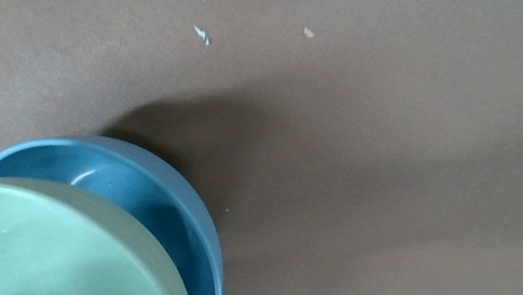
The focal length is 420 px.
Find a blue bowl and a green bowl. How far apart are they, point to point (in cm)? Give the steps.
Blue bowl: pixel (151, 196), depth ≈ 22.8 cm
Green bowl: pixel (19, 287), depth ≈ 19.3 cm
Difference across the image ≈ 7.0 cm
Depth difference = 22.8 - 19.3 = 3.5 cm
Distance = √(difference across the image² + depth difference²) = √(7.0² + 3.5²) = 7.8 cm
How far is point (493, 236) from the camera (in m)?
0.20
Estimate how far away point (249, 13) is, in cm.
18.5
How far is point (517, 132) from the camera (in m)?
0.18
